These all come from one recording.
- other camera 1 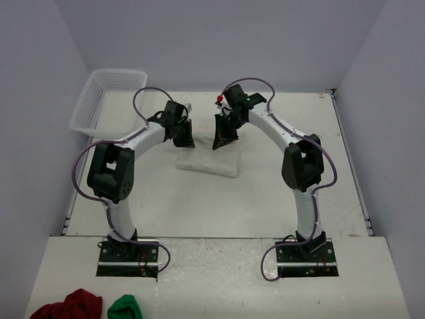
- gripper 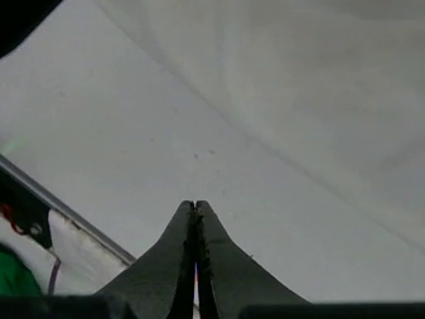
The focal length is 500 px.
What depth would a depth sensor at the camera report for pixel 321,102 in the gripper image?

Estimated at 24.5cm.

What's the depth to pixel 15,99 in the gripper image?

The camera is 41.8cm from pixel 15,99 in the gripper image.

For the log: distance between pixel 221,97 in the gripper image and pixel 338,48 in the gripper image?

Somewhere around 8.1cm.

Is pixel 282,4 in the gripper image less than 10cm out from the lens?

nope

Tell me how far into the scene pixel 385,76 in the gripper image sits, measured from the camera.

The camera is 21.7cm from pixel 385,76 in the gripper image.

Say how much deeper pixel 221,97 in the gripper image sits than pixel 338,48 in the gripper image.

Just about 6.0cm.

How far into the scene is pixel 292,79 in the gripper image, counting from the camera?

The depth is 24.7cm.

